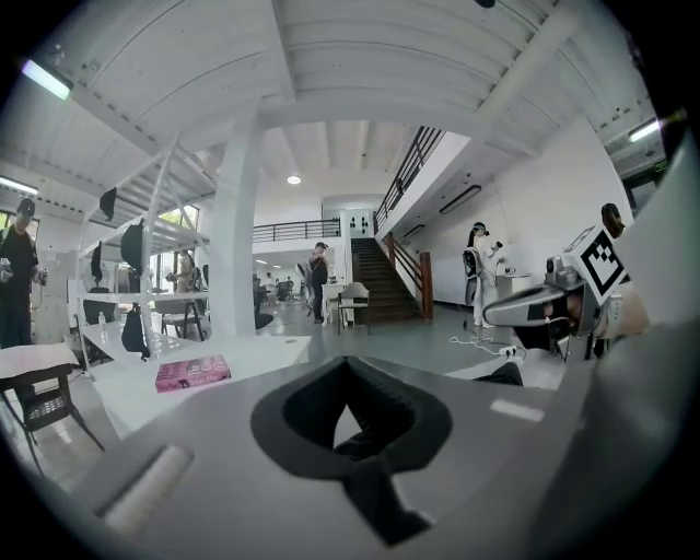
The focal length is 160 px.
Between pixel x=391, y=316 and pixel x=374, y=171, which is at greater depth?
pixel x=374, y=171

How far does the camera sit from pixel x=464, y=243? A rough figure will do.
3.4 meters

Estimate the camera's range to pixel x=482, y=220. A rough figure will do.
2.7 meters

